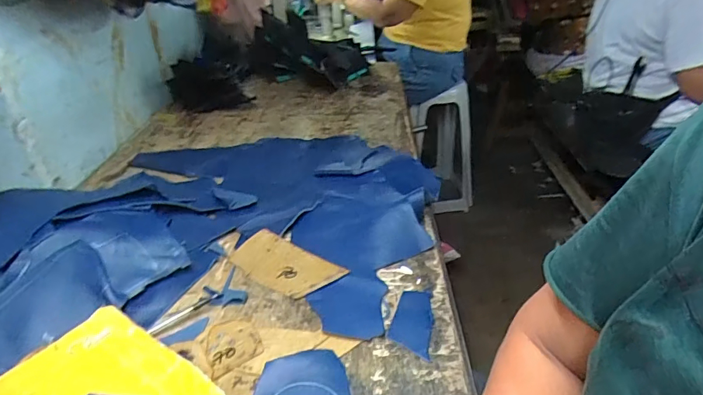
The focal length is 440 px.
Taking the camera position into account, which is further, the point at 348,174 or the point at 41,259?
the point at 348,174

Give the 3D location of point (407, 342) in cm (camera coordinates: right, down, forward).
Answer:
(6.1, 15.8, 47.3)

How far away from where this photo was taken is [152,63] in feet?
3.64

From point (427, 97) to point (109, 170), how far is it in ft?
4.08

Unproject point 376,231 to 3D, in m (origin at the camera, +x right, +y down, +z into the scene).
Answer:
(0.035, 0.049, 0.620)

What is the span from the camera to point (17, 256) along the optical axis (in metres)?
0.52

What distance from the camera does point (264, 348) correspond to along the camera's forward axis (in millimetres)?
469

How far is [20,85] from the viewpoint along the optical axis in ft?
2.27

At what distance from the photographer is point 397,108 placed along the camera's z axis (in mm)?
1076

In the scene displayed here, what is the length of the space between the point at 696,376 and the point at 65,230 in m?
0.62

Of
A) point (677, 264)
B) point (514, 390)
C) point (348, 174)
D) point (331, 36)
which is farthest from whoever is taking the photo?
point (331, 36)

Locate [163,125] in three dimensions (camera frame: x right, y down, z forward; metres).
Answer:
(-0.434, -0.166, 1.032)

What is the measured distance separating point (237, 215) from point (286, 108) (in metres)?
0.47

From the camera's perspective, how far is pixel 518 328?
0.35 m

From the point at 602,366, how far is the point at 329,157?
628 mm

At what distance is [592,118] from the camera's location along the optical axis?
4.275ft

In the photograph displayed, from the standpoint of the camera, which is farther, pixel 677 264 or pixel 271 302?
pixel 271 302

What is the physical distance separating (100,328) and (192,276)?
12.5cm

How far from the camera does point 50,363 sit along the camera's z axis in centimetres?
42.6

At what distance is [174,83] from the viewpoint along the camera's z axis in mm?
1059

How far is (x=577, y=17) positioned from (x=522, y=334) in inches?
71.76

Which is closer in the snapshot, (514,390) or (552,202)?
(514,390)

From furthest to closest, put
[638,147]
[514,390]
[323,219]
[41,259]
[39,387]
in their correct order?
[638,147] → [323,219] → [41,259] → [39,387] → [514,390]
